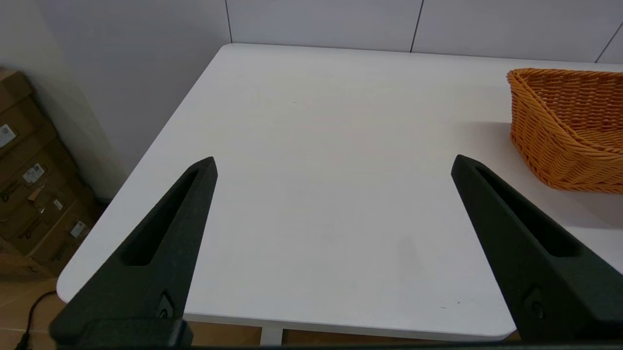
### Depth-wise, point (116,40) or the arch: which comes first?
This image doesn't seem to have an arch in it.

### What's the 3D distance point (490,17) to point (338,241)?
59.4 cm

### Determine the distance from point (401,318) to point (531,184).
26.7 cm

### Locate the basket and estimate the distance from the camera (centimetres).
(564,126), 33.7 cm

